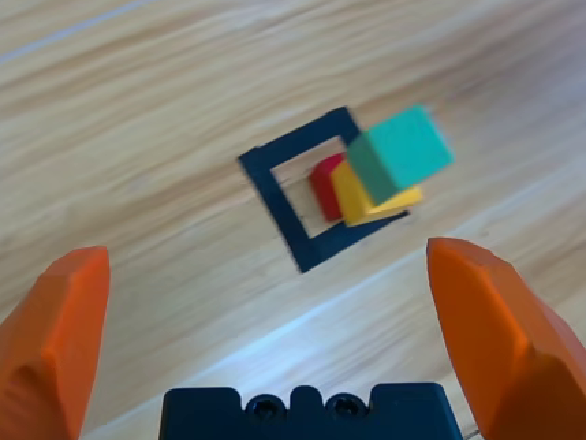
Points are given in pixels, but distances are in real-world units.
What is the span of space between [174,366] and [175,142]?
16.9 centimetres

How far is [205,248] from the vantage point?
0.40 meters

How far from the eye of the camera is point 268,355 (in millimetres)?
388

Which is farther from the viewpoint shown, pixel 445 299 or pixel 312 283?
pixel 312 283

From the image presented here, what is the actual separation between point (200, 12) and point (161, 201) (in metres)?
0.16

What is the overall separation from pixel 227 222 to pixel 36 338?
0.31 m

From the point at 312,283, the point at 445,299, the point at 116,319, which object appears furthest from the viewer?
the point at 312,283

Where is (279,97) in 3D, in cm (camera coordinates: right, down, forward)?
(-1.2, -9.9, 43.8)

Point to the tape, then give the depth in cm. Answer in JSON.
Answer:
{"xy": [280, 209], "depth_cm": 41.6}

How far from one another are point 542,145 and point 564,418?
1.407 feet

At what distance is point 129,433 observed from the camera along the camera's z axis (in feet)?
1.17

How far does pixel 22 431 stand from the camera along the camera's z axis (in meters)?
0.09

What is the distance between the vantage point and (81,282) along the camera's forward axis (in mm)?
110

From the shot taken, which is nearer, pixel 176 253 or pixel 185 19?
pixel 176 253

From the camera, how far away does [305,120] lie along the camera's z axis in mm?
437

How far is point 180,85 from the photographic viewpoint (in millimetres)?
424

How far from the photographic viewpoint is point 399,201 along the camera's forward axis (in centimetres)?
35.9

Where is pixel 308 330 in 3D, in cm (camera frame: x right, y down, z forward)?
(1.0, 8.1, 39.9)
